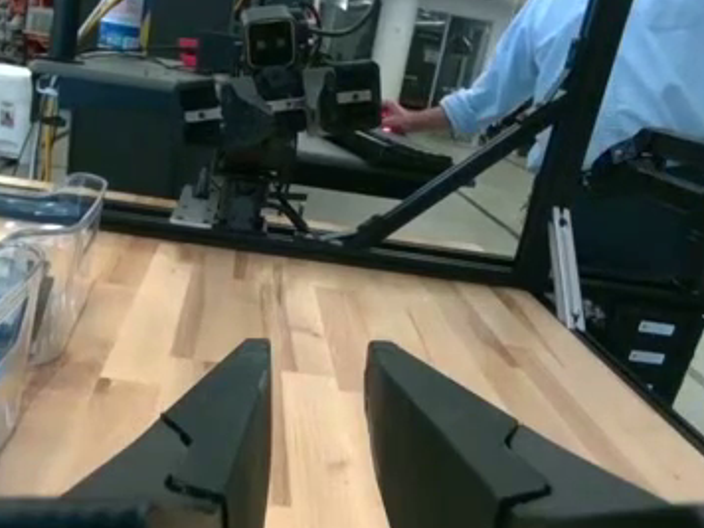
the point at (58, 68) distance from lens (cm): 64.7
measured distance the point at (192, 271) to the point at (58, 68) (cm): 30.7
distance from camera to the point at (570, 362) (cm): 53.0
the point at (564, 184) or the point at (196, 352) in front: point at (196, 352)
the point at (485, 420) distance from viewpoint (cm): 8.0
